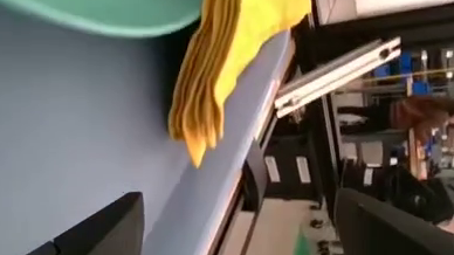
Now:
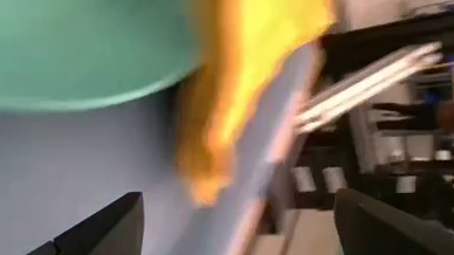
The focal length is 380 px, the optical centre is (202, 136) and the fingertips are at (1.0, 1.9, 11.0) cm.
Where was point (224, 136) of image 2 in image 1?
[216, 93]
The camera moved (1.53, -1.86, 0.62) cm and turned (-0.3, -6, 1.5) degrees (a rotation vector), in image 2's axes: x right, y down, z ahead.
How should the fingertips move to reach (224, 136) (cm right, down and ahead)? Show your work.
Same point in image 1: (216, 93)
Lens distortion: small
With the camera's turn undone = (216, 93) rotated by (0.3, 6, -1.5) degrees = (255, 90)
Shift in y = 90 - 136 = -46 px
Pixels from centre = 90 - 136 = -46 px
Depth = (focal length × move down - pixels from centre × move ahead) / shift = (380 × (-1.86) - (-46) × 0.62) / (-46) = (-706.8 - (-28.52)) / (-46) = -678.28 / (-46) = 14.7 cm
Right of the camera = (x - centre x) × depth / focal length = (224 - 202) × 14.7 / 380 = 0.9 cm
Down from the camera = (y - centre y) × depth / focal length = (136 - 136) × 14.7 / 380 = 0.0 cm
Offset = (right, down, depth) - fingertips = (0.9, 0.0, 14.7) - (1.0, 1.9, 11.0) = (-0.1, -1.9, 3.7) cm
Would the fingertips close on that exact spot? no
